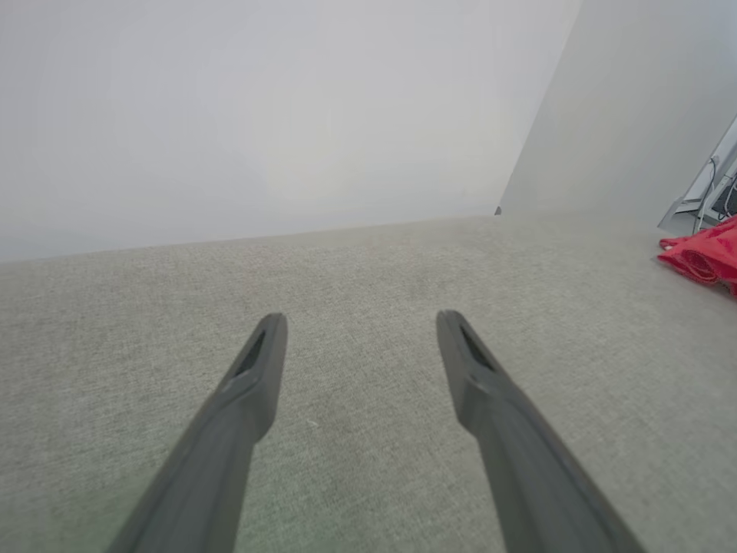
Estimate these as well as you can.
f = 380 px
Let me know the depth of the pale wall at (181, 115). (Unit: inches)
roughly 14.5in
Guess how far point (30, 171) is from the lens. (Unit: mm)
roughly 333mm
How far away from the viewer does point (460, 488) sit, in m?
roughly 0.158m
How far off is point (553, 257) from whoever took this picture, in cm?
roughly 35.9cm
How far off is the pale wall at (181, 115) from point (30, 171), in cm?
roughly 14.8cm
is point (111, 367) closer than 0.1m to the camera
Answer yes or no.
no
